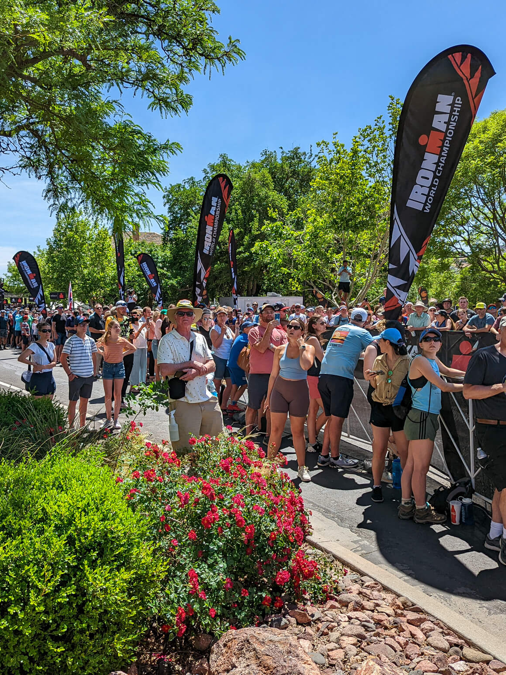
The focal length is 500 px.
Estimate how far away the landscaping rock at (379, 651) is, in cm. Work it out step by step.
Edge pixels: (365, 646), (398, 657)
Real span ~ 20.4 cm
Span in pixels = sqrt((398 - 365)**2 + (657 - 646)**2) = 35 px
Distance = focal length * real span / span in pixels = 500 * 20.4 / 35 = 291.4 cm
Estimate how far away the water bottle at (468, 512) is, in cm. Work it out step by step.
Edge pixels: (466, 497), (468, 525)
Real span ~ 27.4 cm
Span in pixels = sqrt((468 - 466)**2 + (525 - 497)**2) = 28 px
Distance = focal length * real span / span in pixels = 500 * 27.4 / 28 = 489.3 cm
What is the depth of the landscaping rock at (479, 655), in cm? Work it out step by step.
Edge pixels: (461, 650), (492, 659)
Real span ~ 18.8 cm
Span in pixels = sqrt((492 - 461)**2 + (659 - 650)**2) = 32 px
Distance = focal length * real span / span in pixels = 500 * 18.8 / 32 = 293.8 cm
